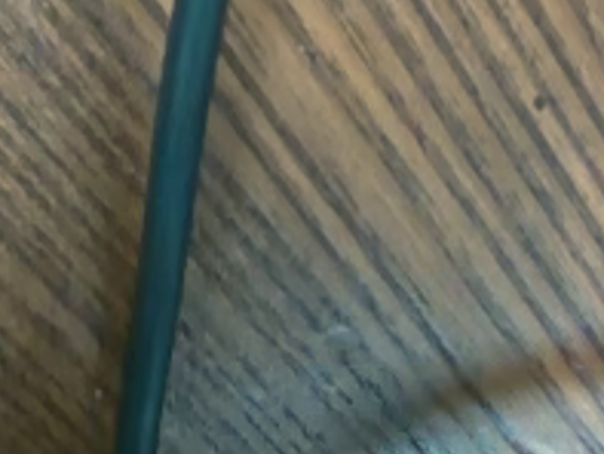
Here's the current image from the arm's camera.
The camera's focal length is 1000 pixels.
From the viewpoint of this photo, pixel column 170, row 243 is 9 centimetres away.
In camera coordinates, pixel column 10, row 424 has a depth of 9 centimetres.
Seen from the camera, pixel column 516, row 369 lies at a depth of 10 centimetres.
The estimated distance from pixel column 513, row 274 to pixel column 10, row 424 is 5 centimetres.
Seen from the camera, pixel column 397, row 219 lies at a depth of 9 centimetres.
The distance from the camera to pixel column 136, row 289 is 9 centimetres.
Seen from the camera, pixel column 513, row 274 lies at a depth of 10 centimetres.
